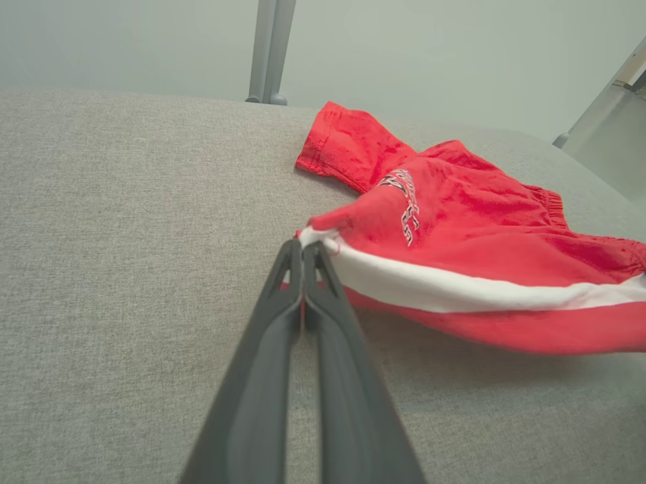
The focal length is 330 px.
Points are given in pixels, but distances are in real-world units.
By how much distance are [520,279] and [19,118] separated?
1.411 ft

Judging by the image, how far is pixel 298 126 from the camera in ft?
1.278

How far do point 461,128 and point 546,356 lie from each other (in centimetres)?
37.8

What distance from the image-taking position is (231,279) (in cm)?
21.8

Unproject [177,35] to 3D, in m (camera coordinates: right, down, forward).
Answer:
(-0.265, -0.380, 0.564)

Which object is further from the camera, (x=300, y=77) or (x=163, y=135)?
(x=300, y=77)

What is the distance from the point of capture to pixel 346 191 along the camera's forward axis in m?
0.313

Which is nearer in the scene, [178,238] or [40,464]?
[40,464]

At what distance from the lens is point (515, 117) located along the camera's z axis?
0.983 metres

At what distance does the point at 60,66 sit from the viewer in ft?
1.754

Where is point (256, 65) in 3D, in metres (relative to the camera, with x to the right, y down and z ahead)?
(-0.137, -0.364, 0.652)

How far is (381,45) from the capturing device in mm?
709

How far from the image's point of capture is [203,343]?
0.188 m

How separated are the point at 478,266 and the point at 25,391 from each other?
0.256 metres

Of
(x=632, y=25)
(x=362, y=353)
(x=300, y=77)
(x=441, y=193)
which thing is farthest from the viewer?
(x=632, y=25)

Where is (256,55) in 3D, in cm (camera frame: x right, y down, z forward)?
(-13.2, -37.6, 63.6)

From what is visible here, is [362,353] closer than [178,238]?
Yes

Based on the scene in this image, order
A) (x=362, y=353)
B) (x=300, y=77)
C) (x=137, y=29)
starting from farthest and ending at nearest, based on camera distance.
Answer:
(x=300, y=77) > (x=137, y=29) > (x=362, y=353)

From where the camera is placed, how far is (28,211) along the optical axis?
20.6 cm

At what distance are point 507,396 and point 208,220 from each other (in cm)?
24.2

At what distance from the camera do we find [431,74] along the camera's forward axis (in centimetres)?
79.9

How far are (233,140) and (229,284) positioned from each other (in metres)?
0.176

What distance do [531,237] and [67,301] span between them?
30.9cm
